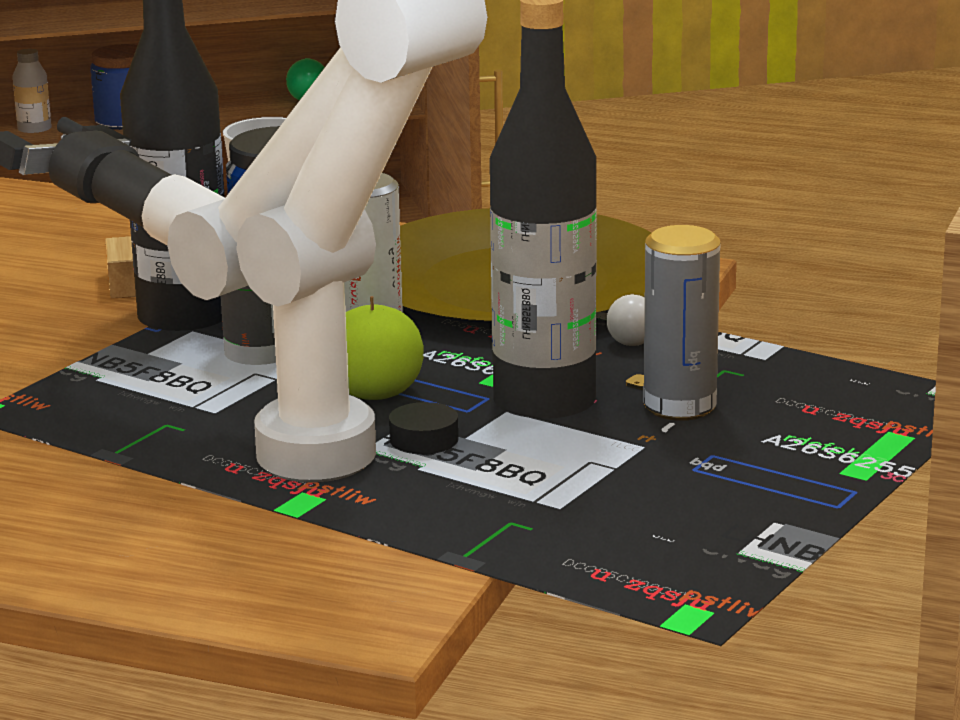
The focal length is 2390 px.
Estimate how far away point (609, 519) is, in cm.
158.2
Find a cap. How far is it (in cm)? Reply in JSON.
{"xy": [423, 428], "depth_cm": 167.5}
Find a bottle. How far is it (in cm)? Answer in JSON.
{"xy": [543, 236], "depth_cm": 167.7}
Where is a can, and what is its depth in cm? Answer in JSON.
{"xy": [681, 322], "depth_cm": 169.0}
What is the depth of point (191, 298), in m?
1.889
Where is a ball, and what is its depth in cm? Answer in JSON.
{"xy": [627, 320], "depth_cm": 183.0}
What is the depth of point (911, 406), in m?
1.740
